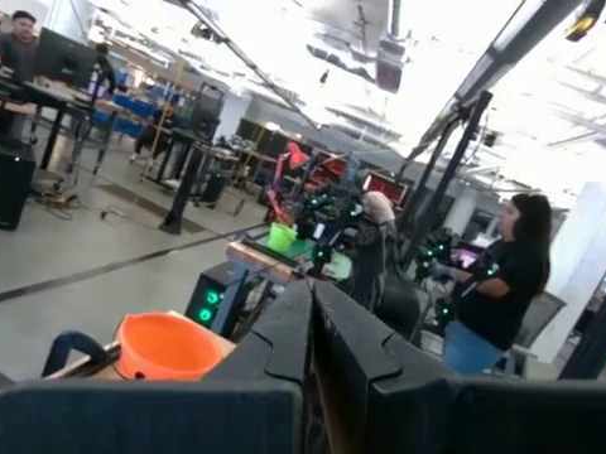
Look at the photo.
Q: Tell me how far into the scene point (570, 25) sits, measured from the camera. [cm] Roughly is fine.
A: 306 cm
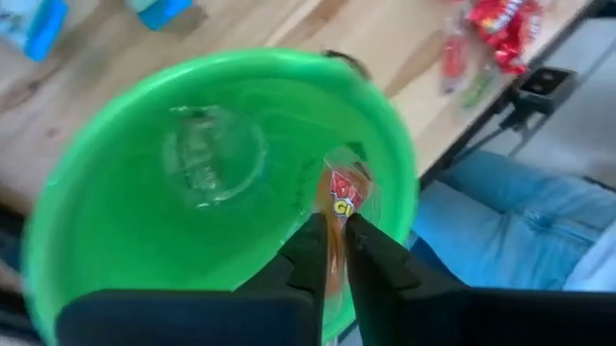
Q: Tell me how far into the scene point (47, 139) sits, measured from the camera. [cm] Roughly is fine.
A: 20 cm
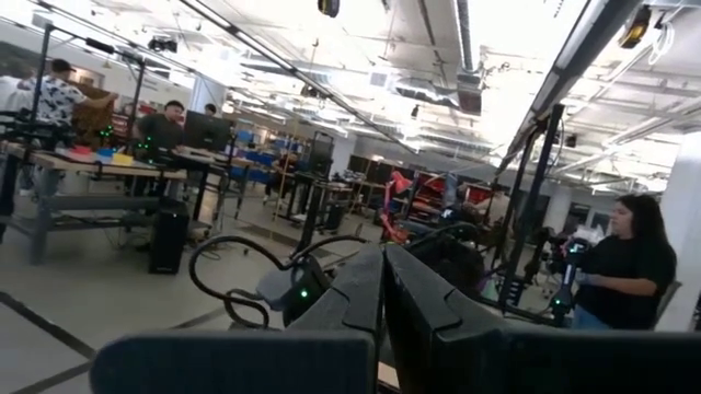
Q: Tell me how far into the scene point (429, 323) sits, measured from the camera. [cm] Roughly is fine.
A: 6 cm
